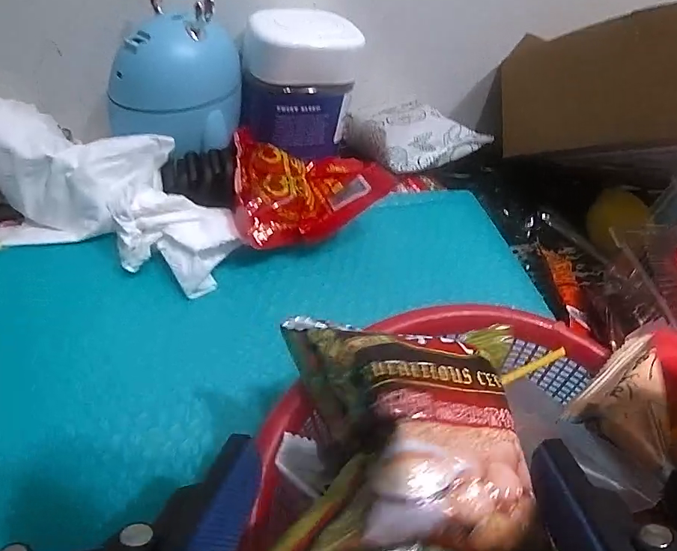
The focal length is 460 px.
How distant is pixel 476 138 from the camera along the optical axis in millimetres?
310

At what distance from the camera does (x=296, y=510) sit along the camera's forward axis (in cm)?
12.1

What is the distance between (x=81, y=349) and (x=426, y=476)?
0.176m

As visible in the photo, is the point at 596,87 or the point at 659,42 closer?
the point at 659,42

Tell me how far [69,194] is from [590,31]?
33.9 centimetres

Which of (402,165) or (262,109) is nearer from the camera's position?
(262,109)

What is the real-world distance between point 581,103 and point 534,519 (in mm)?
277

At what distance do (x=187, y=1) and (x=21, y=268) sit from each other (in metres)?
0.189

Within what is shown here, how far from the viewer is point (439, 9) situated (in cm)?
29.5

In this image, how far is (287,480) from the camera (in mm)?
126

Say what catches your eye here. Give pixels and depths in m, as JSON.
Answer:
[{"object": "brown-and-gold cereal packet", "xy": [424, 415], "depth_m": 0.103}, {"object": "cardboard box", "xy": [672, 78], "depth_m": 0.198}, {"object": "red foil packet", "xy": [296, 187], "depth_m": 0.245}, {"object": "blue round gadget", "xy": [172, 74], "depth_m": 0.220}, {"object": "white-lidded jar", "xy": [299, 78], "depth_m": 0.252}]

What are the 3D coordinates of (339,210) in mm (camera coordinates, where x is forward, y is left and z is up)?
(236, 0, 34)

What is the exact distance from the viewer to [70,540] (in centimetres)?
13.9

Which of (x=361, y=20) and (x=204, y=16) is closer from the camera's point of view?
(x=204, y=16)

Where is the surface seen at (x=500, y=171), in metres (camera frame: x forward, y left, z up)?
(0.370, -0.136, 0.092)

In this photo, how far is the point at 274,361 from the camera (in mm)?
211

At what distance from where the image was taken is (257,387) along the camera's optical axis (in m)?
0.201

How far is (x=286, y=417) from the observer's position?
137 millimetres
